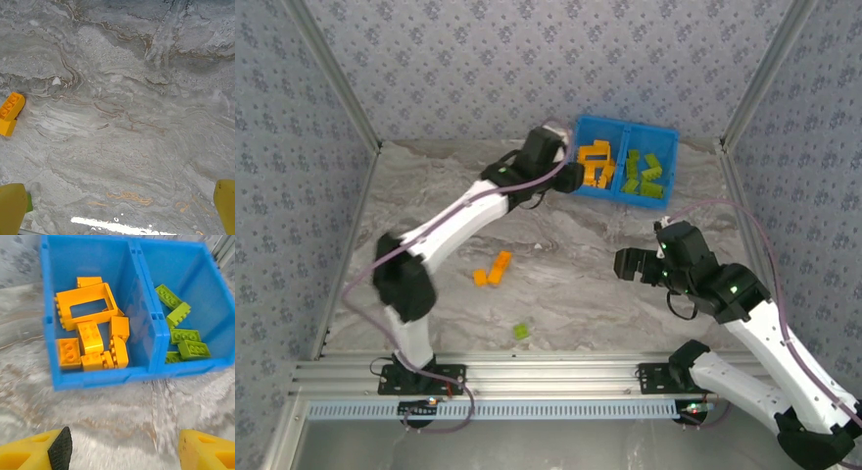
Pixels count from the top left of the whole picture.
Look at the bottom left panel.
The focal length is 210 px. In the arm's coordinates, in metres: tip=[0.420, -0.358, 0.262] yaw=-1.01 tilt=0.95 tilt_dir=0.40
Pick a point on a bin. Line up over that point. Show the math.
Bin: pixel (107, 378)
Where the gripper would land: (86, 462)
Offset right in the picture ~ 0.019 m
Offset up in the picture ~ 0.111 m
Picture right, in the arm's axes = (cos(yaw), sin(yaw)) = (cos(-1.01), sin(-1.01)) = (0.532, -0.847)
Picture up, in the arm's axes = (-sin(yaw), cos(yaw)) = (0.847, 0.532)
Move = offset right * picture right + offset up * picture up = 0.019 * (0.532, -0.847) + 0.111 * (0.847, 0.532) = (0.104, 0.043) m
New position = tip + move = (0.420, -0.358) + (0.104, 0.043) = (0.524, -0.315) m
Distance to move = sqrt(0.104**2 + 0.043**2) = 0.113 m
Lined up before the move (within 0.02 m)? 0.113 >= 0.02, so no
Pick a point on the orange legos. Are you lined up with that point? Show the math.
Orange legos: pixel (91, 335)
Where the gripper would land: (86, 462)
Offset right in the picture ~ -0.010 m, ignoring height (the point only appears right of the landing spot because of the viewpoint)
Offset up in the picture ~ 0.186 m
Picture right, in the arm's axes = (cos(yaw), sin(yaw)) = (cos(-1.01), sin(-1.01)) = (0.532, -0.847)
Picture up, in the arm's axes = (-sin(yaw), cos(yaw)) = (0.847, 0.532)
Move = offset right * picture right + offset up * picture up = -0.010 * (0.532, -0.847) + 0.186 * (0.847, 0.532) = (0.152, 0.107) m
New position = tip + move = (0.420, -0.358) + (0.152, 0.107) = (0.572, -0.251) m
Distance to move = sqrt(0.152**2 + 0.107**2) = 0.186 m
Lined up (within 0.02 m)? 0.186 >= 0.02, so no
